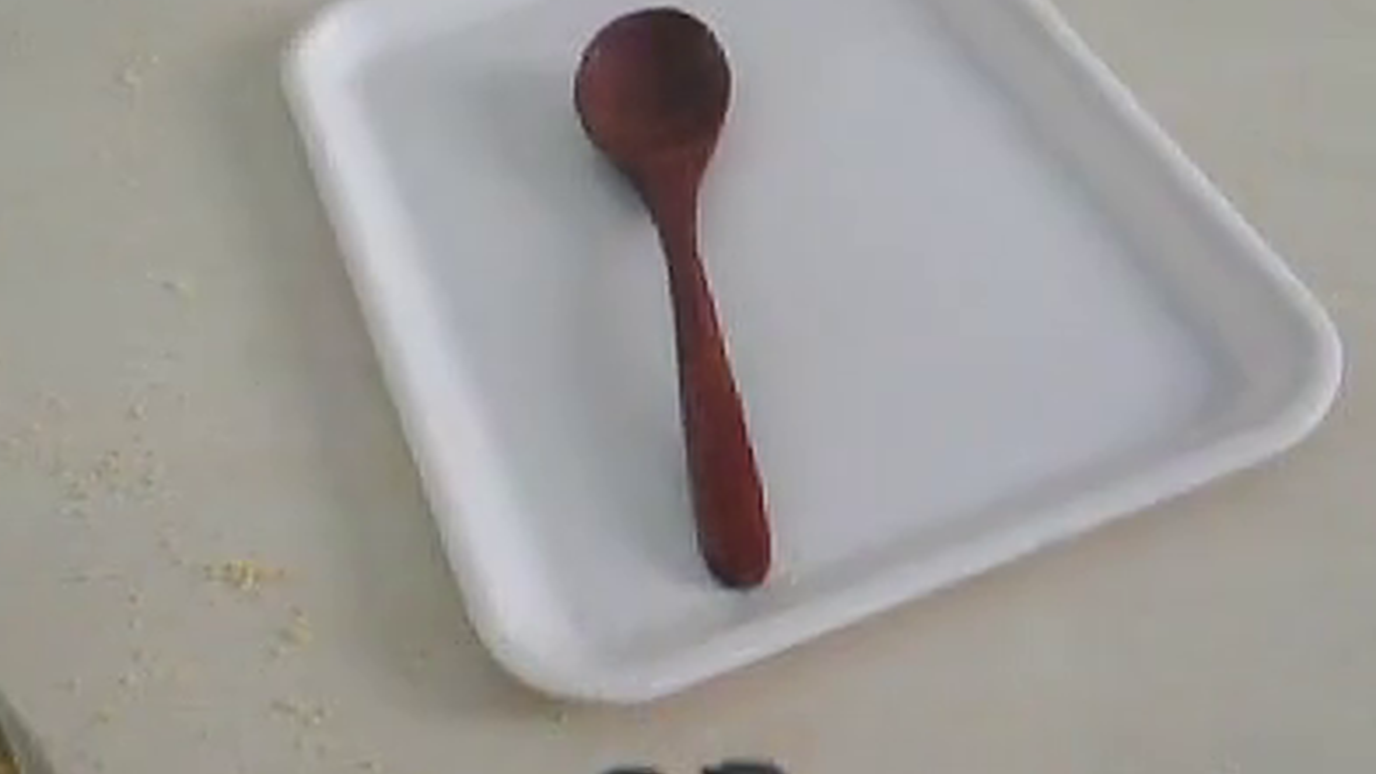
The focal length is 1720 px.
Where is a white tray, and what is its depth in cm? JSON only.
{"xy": [1006, 327], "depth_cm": 40.2}
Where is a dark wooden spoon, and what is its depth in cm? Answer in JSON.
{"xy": [656, 68], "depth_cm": 45.4}
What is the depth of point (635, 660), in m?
0.352
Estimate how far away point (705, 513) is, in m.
0.373
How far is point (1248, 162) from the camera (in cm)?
42.6
